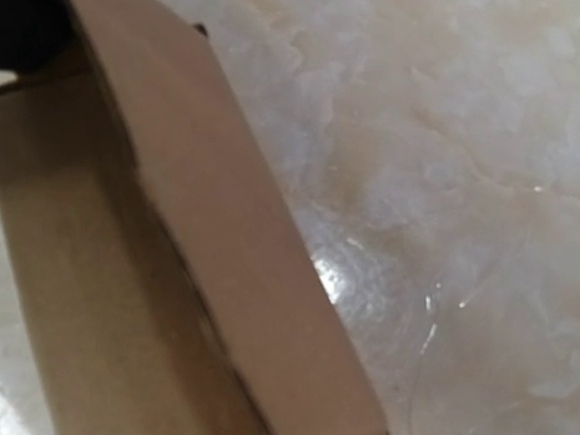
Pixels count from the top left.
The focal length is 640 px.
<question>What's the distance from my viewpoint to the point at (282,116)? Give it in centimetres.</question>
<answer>26.6</answer>
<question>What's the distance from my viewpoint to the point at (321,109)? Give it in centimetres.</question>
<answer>26.8</answer>
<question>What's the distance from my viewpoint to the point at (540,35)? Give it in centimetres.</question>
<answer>28.5</answer>
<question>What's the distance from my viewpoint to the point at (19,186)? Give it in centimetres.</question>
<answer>14.7</answer>
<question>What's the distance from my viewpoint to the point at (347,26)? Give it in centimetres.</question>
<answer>28.4</answer>
